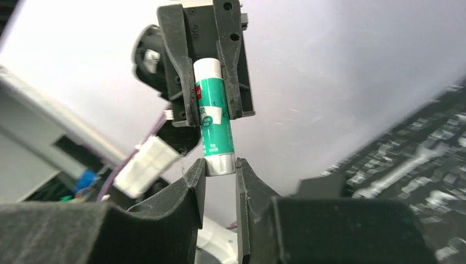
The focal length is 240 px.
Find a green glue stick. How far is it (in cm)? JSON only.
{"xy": [216, 127], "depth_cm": 14.4}
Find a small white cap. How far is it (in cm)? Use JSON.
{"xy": [207, 69], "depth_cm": 15.1}
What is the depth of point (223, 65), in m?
0.16
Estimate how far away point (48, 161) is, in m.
2.82
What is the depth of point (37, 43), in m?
0.68
